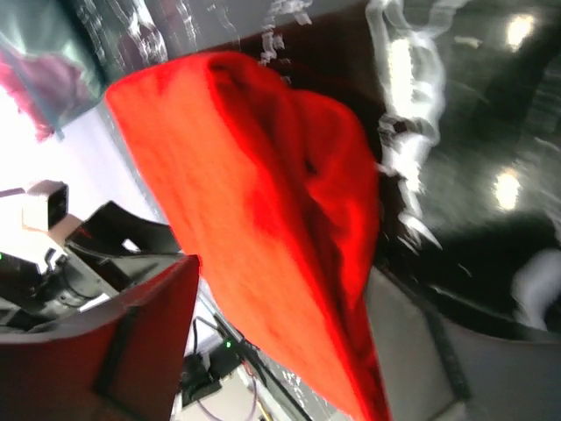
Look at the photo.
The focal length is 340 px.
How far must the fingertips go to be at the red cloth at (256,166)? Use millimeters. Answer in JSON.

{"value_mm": 52}

